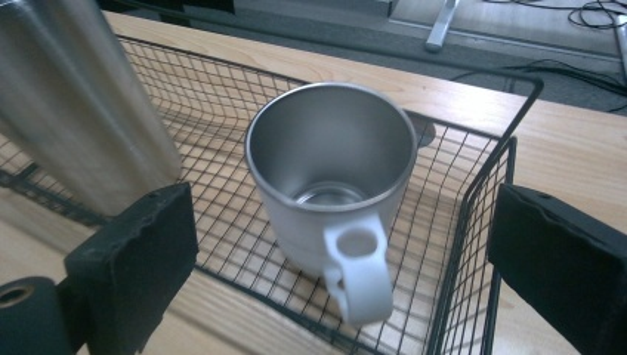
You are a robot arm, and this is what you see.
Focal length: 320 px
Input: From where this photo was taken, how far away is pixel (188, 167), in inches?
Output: approximately 11.3 in
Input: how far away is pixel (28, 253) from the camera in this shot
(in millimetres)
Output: approximately 247 mm
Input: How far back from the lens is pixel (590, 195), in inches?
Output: approximately 9.9 in
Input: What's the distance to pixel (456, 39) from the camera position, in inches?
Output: approximately 58.8 in
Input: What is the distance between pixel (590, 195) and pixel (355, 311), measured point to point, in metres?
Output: approximately 0.239 m
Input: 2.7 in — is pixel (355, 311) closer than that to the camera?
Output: nope
